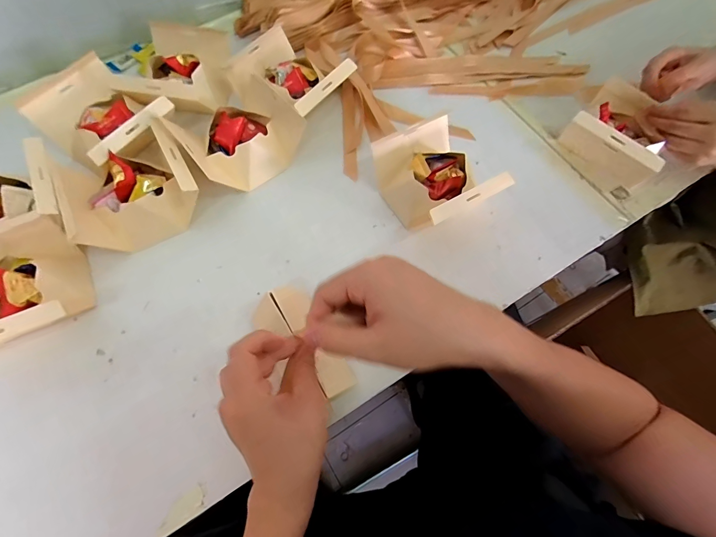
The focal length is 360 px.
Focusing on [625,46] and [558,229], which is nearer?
[558,229]

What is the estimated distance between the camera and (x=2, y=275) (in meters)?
0.386

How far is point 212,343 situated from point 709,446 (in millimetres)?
483

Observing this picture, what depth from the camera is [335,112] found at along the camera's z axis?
0.568 m

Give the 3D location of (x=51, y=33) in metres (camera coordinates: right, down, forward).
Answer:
(-0.483, -0.371, 0.564)

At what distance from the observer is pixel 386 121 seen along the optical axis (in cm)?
56.3

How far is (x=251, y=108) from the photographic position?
53.1 centimetres

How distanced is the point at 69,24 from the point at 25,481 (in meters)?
0.644

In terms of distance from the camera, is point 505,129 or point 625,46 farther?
point 625,46

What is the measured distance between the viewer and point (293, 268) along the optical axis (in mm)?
470

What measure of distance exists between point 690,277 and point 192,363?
2.848 feet

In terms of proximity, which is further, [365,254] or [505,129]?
[505,129]

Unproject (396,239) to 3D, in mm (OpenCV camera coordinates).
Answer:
(51, -39, 484)

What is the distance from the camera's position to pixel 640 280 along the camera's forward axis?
70.2 centimetres

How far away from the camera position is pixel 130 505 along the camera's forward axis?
0.360 m

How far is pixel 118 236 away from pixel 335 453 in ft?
2.731

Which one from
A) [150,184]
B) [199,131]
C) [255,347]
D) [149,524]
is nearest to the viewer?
[255,347]

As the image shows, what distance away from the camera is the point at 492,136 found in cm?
55.4

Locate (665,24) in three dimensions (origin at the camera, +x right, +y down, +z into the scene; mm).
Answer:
(506, -401, 589)

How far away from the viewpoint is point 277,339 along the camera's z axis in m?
0.315

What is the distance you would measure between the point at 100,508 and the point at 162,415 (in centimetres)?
9.6

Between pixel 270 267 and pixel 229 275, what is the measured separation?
0.052m

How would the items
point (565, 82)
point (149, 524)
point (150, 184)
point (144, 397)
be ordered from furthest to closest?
point (565, 82)
point (150, 184)
point (144, 397)
point (149, 524)
